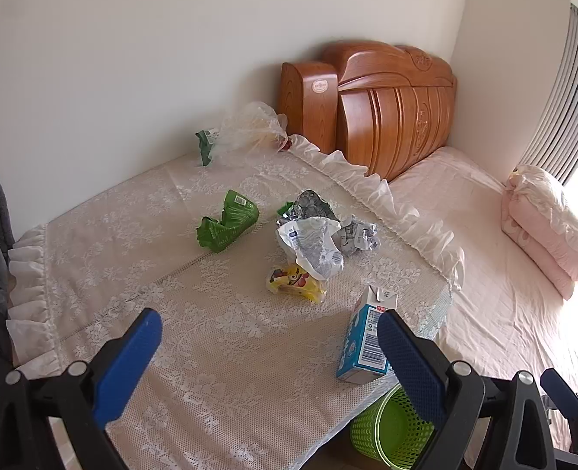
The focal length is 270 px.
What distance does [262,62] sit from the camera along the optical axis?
554 millimetres

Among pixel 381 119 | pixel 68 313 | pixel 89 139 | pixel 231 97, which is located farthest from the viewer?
pixel 381 119

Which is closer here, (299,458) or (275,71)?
(299,458)

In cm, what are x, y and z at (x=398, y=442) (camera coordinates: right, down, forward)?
(37.4, 66.5, 61.5)

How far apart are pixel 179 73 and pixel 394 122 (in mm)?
748

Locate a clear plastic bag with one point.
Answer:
(250,131)

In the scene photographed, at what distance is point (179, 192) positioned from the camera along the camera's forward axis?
0.48m

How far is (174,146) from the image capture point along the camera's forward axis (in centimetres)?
54.7

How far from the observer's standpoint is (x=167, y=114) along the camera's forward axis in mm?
487

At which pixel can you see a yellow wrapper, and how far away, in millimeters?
(296, 284), 342 millimeters

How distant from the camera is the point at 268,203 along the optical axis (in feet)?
1.57

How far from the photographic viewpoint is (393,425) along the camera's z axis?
656mm

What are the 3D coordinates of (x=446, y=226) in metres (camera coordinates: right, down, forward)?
(0.682, -0.041, 1.004)

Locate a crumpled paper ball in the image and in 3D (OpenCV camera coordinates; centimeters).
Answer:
(358,235), at (10.5, 0.0, 39.0)

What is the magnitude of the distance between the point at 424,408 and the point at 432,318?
0.36 meters

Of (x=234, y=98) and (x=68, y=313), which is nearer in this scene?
(x=68, y=313)

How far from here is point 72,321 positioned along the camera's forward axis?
277 mm

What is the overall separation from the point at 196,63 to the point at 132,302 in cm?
48.3

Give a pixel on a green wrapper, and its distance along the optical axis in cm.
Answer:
(229, 222), 40.1 cm

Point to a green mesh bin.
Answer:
[391, 431]

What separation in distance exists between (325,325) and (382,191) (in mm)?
313

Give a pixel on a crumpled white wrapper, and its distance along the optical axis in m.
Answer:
(313,245), 0.352 m

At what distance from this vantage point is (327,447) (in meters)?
0.82
